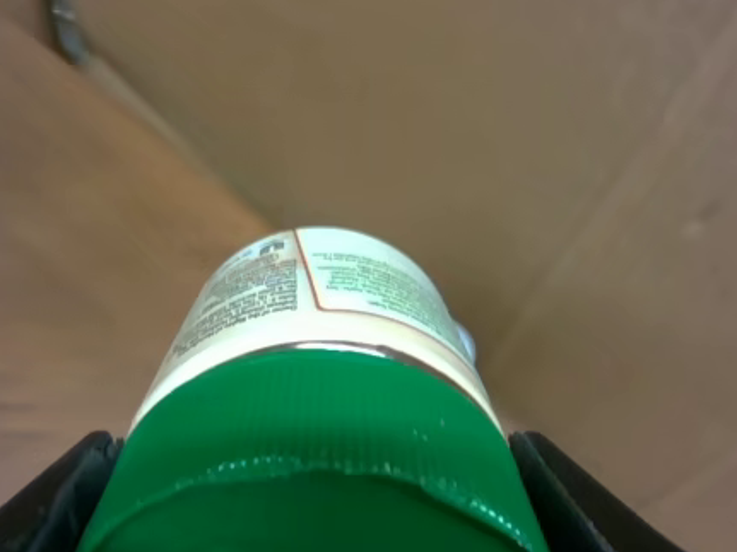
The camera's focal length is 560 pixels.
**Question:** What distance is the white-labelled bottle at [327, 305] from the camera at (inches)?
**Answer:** Roughly 3.6 inches

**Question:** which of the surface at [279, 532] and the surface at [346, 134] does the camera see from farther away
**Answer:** The surface at [346, 134]

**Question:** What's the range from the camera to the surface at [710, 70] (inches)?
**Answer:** Roughly 9.4 inches

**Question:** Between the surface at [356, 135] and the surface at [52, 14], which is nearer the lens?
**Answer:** The surface at [356, 135]

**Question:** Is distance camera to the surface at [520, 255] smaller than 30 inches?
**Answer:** Yes

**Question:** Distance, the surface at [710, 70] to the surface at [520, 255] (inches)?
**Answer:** Roughly 5.9 inches

